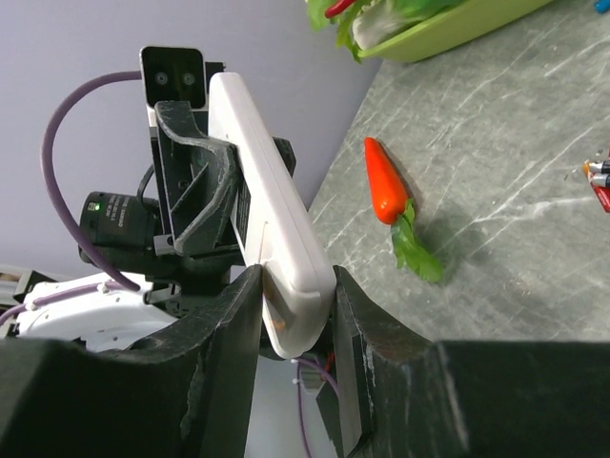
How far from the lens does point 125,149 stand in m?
0.614

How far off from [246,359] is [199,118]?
180 millimetres

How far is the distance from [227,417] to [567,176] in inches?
13.35

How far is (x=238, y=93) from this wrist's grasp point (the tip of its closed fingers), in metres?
0.087

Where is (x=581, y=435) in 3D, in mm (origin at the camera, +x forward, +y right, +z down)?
(28, 21, 16)

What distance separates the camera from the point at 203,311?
0.316 feet

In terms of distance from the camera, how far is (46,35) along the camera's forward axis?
509mm

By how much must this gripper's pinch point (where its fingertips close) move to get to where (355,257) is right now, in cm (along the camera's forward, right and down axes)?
(40.7, 7.0, 2.6)

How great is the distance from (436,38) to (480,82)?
0.243 ft

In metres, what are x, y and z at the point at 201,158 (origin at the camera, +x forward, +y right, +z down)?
(0.193, -0.057, -0.035)

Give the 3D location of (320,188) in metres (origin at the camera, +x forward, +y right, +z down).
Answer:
(0.712, 0.016, -0.073)

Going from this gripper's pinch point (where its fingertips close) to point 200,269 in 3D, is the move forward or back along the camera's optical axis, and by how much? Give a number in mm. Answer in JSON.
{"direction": "forward", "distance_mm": 163}

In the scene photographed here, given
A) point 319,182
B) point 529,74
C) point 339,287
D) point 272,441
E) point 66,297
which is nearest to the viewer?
point 339,287

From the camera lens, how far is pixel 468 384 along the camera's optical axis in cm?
3.1

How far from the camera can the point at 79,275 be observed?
70.6 cm

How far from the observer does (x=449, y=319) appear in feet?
1.256

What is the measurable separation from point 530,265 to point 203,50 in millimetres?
531

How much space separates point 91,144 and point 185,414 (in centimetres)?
65.3

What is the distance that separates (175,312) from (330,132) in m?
0.458

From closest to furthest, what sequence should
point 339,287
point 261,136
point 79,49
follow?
point 339,287 < point 261,136 < point 79,49

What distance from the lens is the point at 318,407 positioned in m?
0.539

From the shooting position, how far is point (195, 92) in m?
0.270

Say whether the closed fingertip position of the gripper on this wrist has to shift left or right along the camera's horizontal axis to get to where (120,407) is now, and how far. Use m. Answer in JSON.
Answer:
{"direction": "left", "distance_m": 0.017}

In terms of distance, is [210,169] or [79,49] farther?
[79,49]

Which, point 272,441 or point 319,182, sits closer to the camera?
point 272,441

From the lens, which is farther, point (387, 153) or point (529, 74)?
point (387, 153)

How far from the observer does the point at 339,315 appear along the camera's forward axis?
10.0 cm
